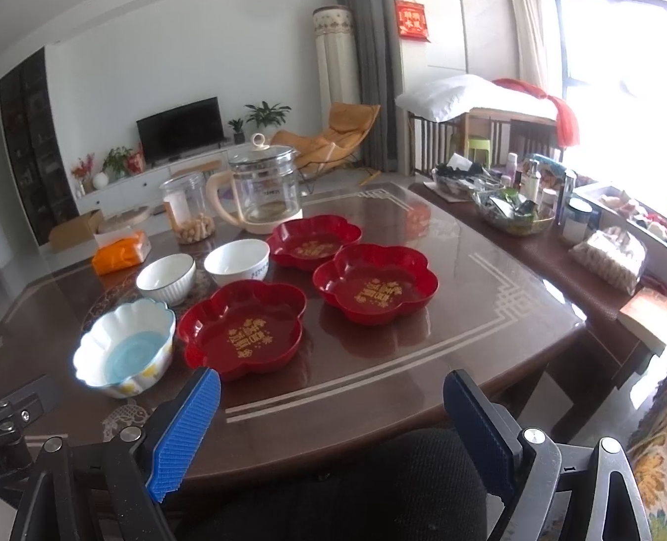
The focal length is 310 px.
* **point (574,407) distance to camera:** 0.56 metres
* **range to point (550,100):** 1.75 metres
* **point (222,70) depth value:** 2.40 metres
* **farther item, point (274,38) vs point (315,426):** Point (274,38)
